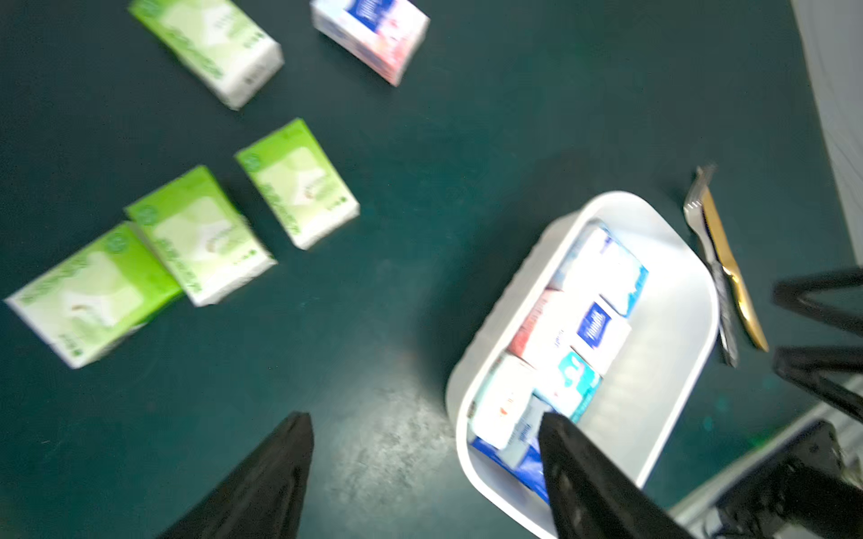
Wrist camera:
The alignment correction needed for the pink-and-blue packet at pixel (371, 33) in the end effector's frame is 4.2 cm to the left and 13.0 cm up.
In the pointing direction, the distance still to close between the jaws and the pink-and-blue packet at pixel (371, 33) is 21.6 cm.
